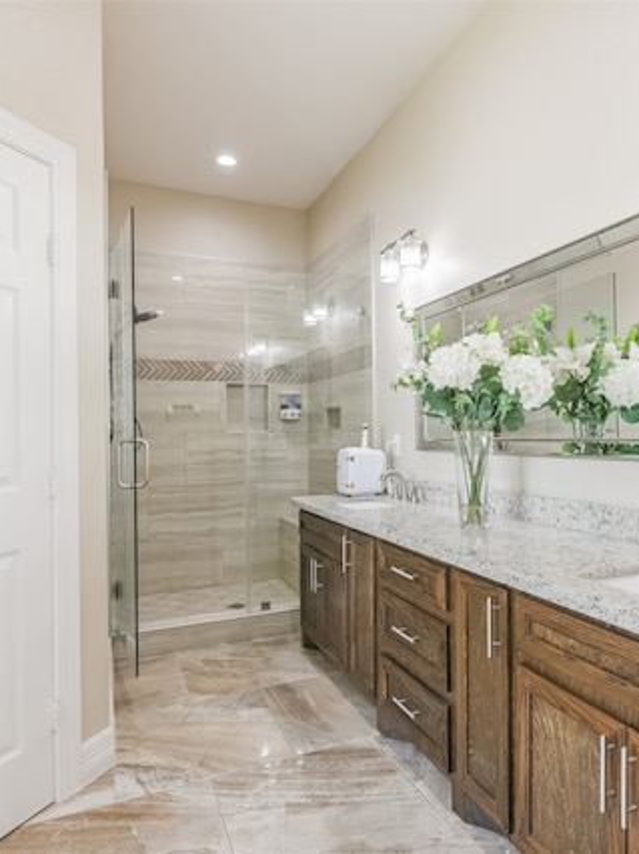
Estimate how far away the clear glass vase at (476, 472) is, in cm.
210.4
